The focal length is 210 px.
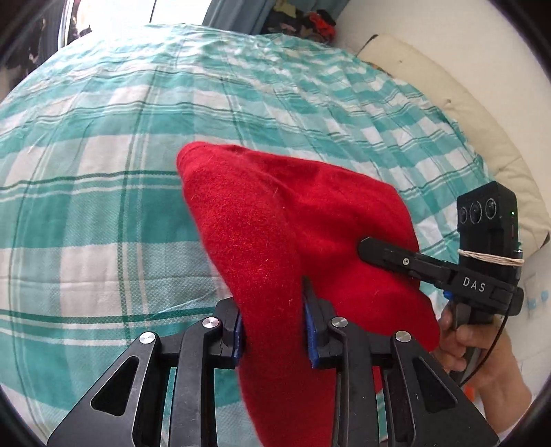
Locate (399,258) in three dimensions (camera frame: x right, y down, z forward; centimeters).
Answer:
(9.7, 2.3, 14.1)

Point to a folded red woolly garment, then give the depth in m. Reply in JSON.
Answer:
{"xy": [275, 220], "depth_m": 0.126}

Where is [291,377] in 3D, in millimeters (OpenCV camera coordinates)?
(10, 77, 89)

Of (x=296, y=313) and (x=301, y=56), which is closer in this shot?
(x=296, y=313)

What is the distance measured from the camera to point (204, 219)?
0.402 ft

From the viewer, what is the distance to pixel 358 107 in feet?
2.12

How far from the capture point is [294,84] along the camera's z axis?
1.934 ft

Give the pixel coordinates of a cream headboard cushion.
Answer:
[447, 102]

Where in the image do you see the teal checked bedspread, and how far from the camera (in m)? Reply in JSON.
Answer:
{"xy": [103, 171], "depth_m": 0.202}

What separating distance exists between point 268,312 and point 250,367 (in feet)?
0.10

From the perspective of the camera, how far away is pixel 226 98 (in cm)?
38.9

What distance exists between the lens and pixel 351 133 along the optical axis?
538 mm

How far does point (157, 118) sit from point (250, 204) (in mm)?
284

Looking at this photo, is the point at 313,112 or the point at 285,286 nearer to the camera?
the point at 285,286

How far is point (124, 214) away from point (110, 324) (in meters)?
0.12

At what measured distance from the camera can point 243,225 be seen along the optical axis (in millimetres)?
118

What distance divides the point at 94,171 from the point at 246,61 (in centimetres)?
67.7

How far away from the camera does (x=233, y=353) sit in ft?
0.23

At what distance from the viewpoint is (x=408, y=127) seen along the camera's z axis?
0.62m

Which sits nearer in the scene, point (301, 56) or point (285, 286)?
point (285, 286)
